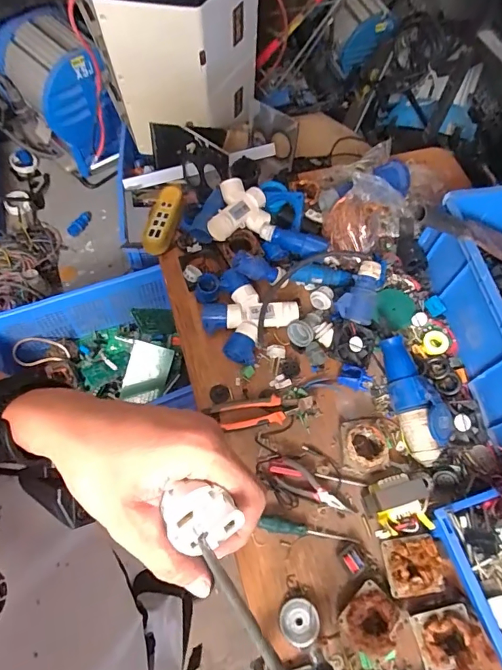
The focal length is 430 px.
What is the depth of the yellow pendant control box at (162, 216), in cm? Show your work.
Opposite edges: (179, 183), (153, 256)
Actual size across the line of sight ≈ 17.6 cm
Size in pixels = √((179 − 153)² + (256 − 183)²) = 77 px
Distance = focal length × actual size ÷ size in pixels = 430 × 17.6 ÷ 77 = 98.3 cm
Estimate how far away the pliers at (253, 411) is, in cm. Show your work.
Opposite edges: (206, 414), (314, 401)
Actual size across the line of sight ≈ 20.3 cm
Size in pixels = √((314 − 206)² + (414 − 401)²) = 109 px
Distance = focal length × actual size ÷ size in pixels = 430 × 20.3 ÷ 109 = 80.1 cm
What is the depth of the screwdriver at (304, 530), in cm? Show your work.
Opposite edges: (259, 521), (360, 541)
Actual size across the line of sight ≈ 17.5 cm
Size in pixels = √((360 − 259)² + (541 − 521)²) = 103 px
Distance = focal length × actual size ÷ size in pixels = 430 × 17.5 ÷ 103 = 73.1 cm
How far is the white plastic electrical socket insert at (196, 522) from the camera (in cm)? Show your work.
Opposite edges: (162, 517), (244, 517)
Actual size across the line of sight ≈ 4.2 cm
Size in pixels = 244 − 162 = 82 px
Distance = focal length × actual size ÷ size in pixels = 430 × 4.2 ÷ 82 = 22.0 cm
